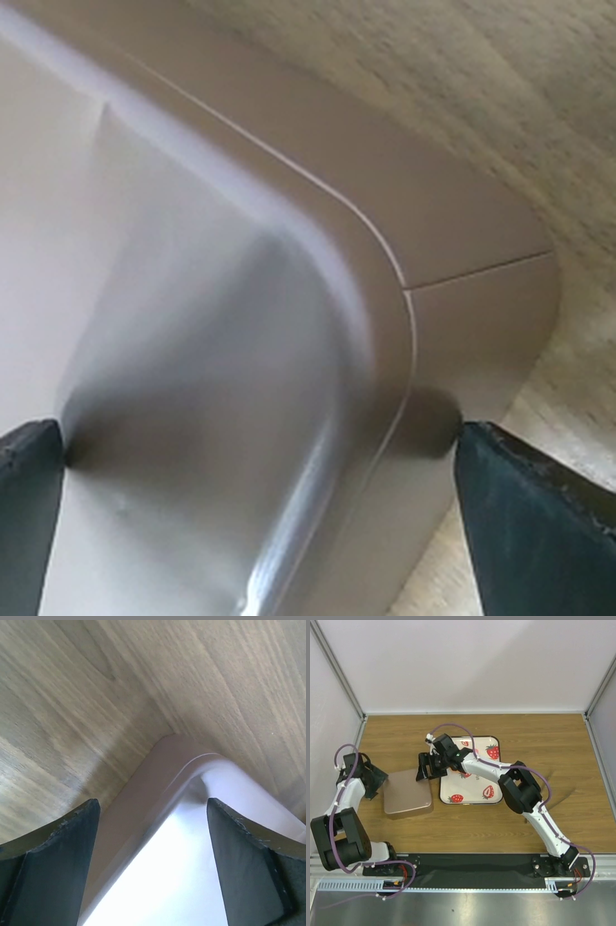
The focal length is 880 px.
camera to the surface at (x=346, y=320) distance pls
Roughly is fine.
11 centimetres

Depth of the box near (x=273, y=288) from the viewer? Roughly is fine.
11 centimetres

Need to know the nearer one: the surface at (x=112, y=128) or the surface at (x=199, y=10).
The surface at (x=112, y=128)

Give me the range from the camera to the surface at (x=186, y=400). Roughly is fine.
12 centimetres

What's the distance to the surface at (x=598, y=92) from the camera position? Roughly is fine.
15 centimetres

Give me the range from the camera to the surface at (x=10, y=360). Roughly is fine.
15 centimetres

